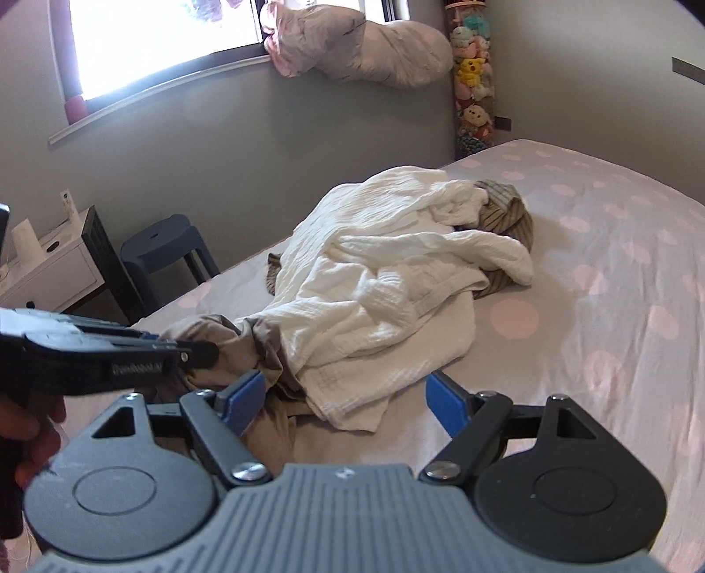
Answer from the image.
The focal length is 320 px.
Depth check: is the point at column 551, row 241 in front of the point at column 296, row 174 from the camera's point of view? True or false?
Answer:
true
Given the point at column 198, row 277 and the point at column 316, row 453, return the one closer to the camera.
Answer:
point at column 316, row 453
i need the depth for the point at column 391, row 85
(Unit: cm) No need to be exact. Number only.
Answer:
138
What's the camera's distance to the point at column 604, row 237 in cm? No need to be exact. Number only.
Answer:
49
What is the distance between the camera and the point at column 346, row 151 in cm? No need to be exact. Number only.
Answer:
150
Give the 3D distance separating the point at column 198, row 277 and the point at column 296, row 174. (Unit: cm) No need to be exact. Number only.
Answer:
62
